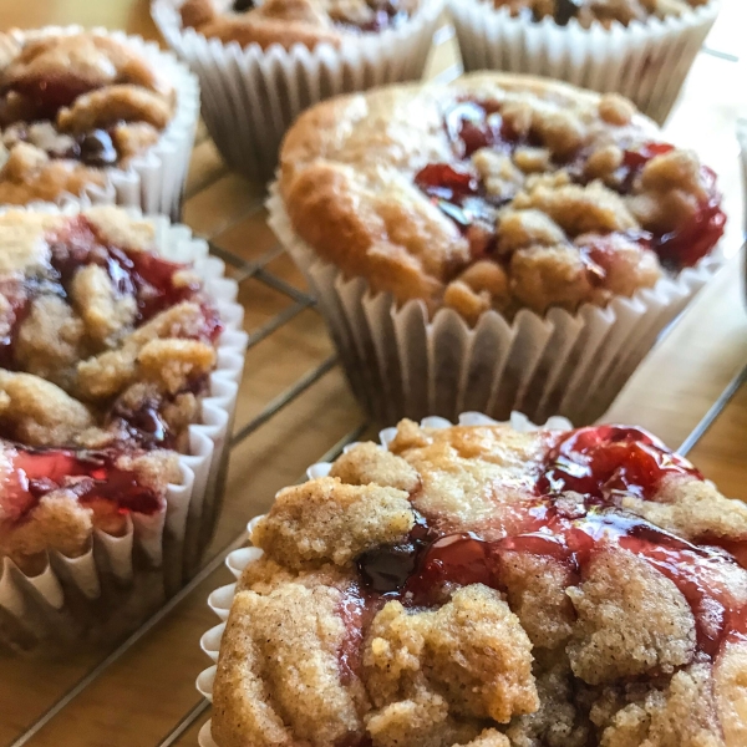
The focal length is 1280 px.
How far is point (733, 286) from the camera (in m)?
0.248
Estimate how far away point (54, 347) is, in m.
0.181
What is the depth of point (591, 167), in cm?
21.1
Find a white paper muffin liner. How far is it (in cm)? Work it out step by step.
Position in the image: (484, 350)
Edge pixels: (331, 335), (645, 354)
Span in the image = sqrt((645 - 331)**2 + (354 - 335)**2) = 315 px
Actual span ~ 5.2 cm
Distance from the camera = focal length * actual span / span in the image = 1280 * 5.2 / 315 = 21.1 cm
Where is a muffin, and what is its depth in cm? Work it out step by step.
Position in the image: (493, 242)
Edge pixels: (273, 223), (714, 260)
Span in the image = sqrt((714 - 273)**2 + (260 - 223)**2) = 443 px
Actual span ~ 7.1 cm
Distance from the camera = focal length * actual span / span in the image = 1280 * 7.1 / 443 = 20.5 cm
